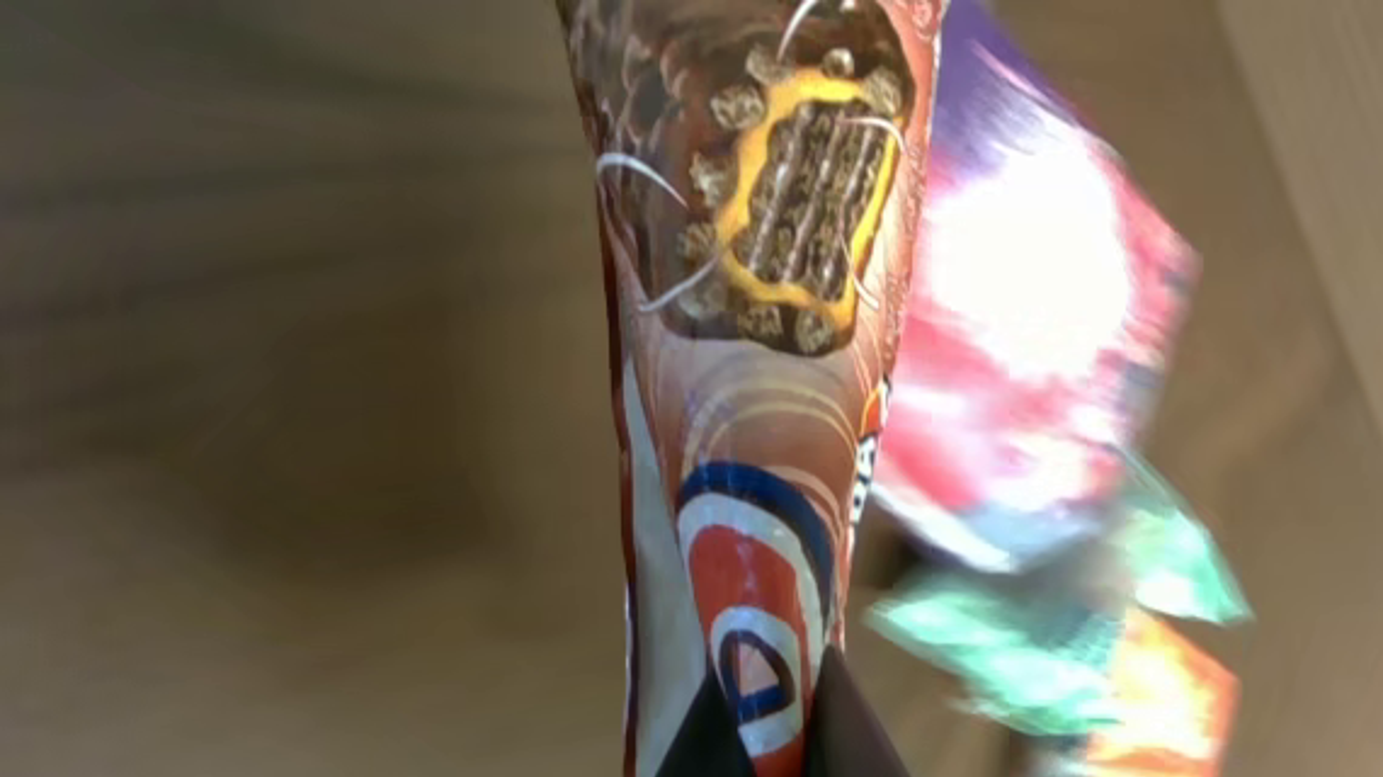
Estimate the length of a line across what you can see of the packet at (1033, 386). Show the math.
Physical span ≈ 12.6 cm
Edges: (1006, 572), (1074, 116)
Span in pixels = √((1074 - 1006)² + (572 - 116)²) = 461 px
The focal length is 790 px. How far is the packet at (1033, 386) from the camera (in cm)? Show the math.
Depth = focal length · physical span / span in pixels = 790 · 12.6 / 461 = 21.6 cm
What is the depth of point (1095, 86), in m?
0.345
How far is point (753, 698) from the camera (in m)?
0.069
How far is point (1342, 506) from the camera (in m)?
0.403
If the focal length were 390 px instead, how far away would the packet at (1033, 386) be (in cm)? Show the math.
Depth = focal length · physical span / span in pixels = 390 · 12.6 / 461 = 10.7 cm
